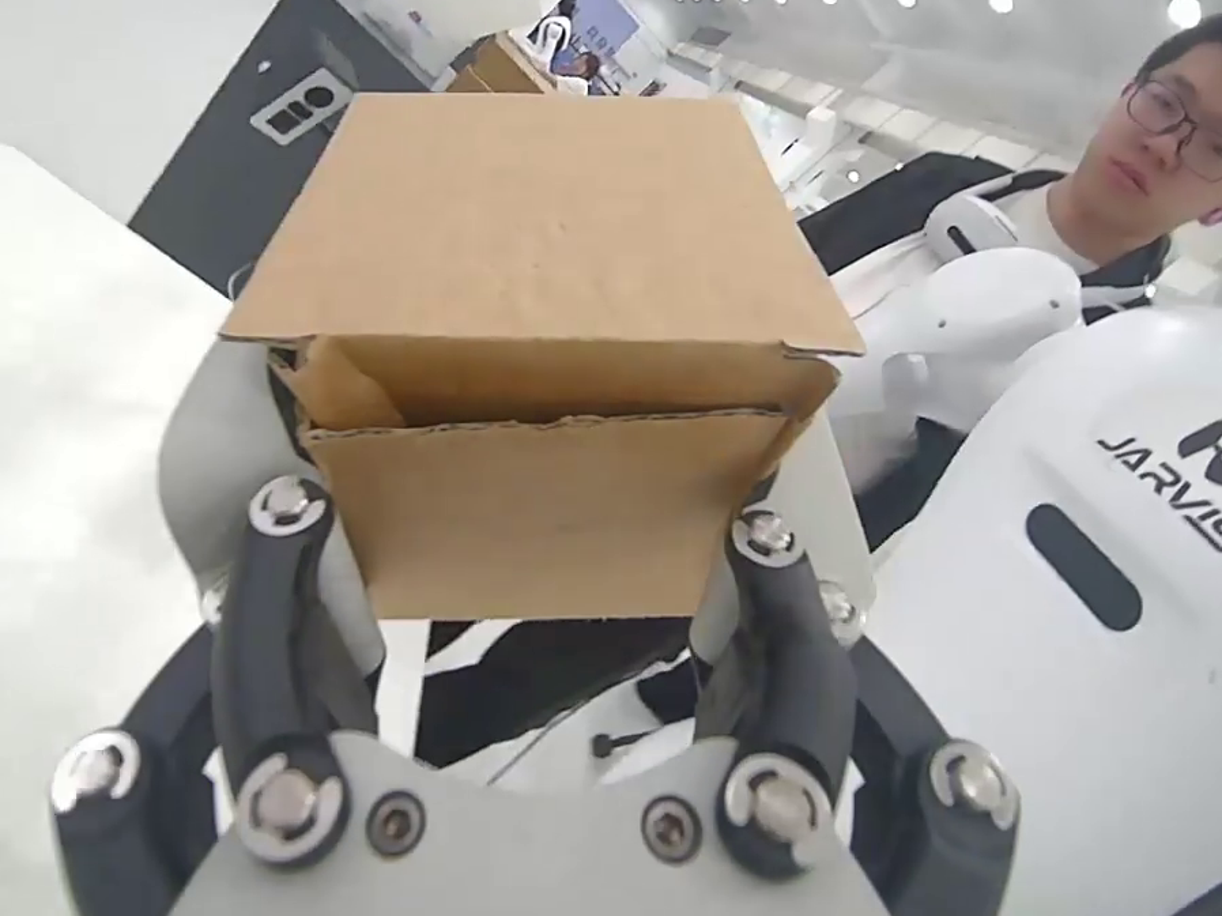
Edge to edge, the carton spans 7.7 cm.
